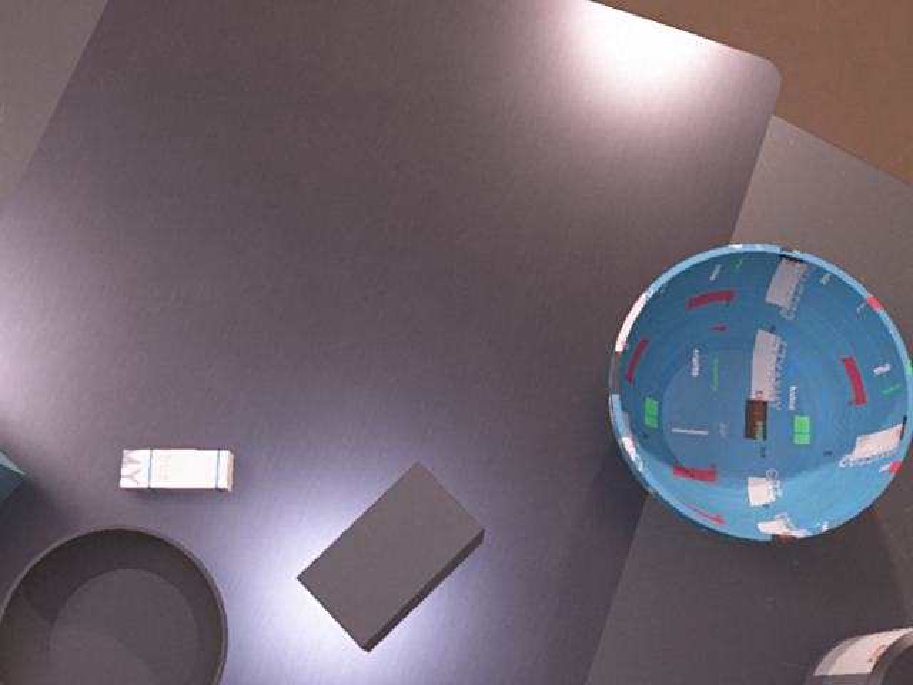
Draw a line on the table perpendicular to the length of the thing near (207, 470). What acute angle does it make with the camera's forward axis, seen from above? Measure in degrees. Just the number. 0
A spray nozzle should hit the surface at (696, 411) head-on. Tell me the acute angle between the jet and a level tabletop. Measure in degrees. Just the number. 90
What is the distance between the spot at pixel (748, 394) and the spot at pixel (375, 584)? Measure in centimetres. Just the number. 21.8
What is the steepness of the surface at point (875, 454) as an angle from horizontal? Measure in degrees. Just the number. 75
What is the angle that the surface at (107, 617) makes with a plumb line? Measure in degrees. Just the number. 90
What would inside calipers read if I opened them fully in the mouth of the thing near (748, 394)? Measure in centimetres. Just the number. 13.4
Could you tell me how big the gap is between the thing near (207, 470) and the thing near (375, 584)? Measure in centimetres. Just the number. 6.2
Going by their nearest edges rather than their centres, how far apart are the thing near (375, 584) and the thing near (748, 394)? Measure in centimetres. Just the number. 7.4
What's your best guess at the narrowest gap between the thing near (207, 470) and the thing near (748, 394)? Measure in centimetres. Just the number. 19.2
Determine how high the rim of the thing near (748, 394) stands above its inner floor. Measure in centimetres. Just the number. 6.7
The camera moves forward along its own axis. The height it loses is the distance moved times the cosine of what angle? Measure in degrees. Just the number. 15
